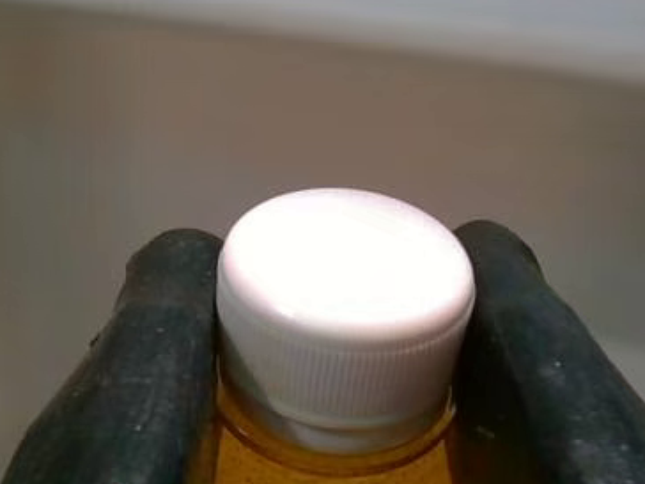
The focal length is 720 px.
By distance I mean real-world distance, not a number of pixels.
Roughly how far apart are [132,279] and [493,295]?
1.56 inches

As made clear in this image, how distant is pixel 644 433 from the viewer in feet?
0.205

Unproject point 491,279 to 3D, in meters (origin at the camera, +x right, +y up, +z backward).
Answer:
(0.019, -0.004, -0.080)

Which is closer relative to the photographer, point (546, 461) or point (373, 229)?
point (546, 461)

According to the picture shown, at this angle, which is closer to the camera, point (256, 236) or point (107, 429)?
point (107, 429)

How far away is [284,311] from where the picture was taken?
0.070 m

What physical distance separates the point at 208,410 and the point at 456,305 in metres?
0.028

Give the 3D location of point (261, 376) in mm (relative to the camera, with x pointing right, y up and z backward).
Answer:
(-6, -14, -73)

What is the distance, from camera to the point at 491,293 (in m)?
0.078

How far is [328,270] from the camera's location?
0.075 metres

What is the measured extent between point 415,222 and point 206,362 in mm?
31

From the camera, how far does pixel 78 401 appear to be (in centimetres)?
6.1

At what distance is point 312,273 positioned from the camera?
0.074 metres

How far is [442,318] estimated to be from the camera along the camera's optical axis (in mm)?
73

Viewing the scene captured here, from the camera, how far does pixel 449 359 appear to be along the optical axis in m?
0.076

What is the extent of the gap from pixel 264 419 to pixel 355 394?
11mm

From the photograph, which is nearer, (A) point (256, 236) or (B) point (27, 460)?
(B) point (27, 460)
